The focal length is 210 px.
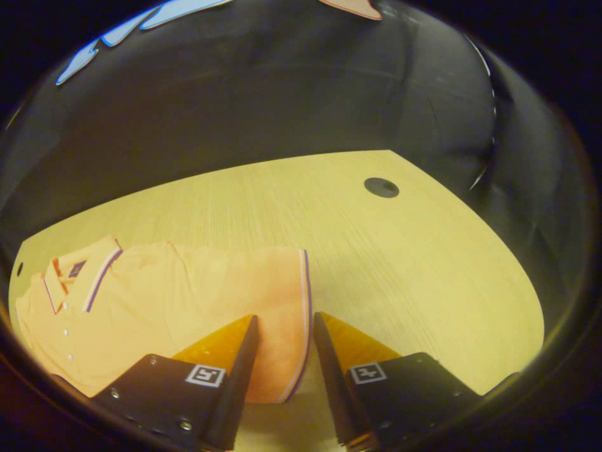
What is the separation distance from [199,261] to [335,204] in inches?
6.75

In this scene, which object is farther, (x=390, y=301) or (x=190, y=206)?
(x=190, y=206)

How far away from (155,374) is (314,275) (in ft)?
0.494

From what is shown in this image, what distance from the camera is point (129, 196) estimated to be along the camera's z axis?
0.282m

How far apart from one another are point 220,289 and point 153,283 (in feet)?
0.235

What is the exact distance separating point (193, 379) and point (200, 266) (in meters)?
0.137

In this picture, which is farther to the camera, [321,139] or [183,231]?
[321,139]

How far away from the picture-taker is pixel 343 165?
33.6 centimetres

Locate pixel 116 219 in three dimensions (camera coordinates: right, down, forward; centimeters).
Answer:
(-28.9, -2.3, 23.6)

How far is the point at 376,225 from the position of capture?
22.8 centimetres

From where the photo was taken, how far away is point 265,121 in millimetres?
295

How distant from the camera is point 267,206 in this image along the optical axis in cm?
24.9

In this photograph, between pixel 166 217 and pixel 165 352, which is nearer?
pixel 165 352

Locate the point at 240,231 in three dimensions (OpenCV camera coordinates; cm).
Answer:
(-6.4, 0.6, 21.7)

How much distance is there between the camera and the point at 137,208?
0.829 ft

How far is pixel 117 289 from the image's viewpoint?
0.459ft

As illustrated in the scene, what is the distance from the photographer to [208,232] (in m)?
0.216
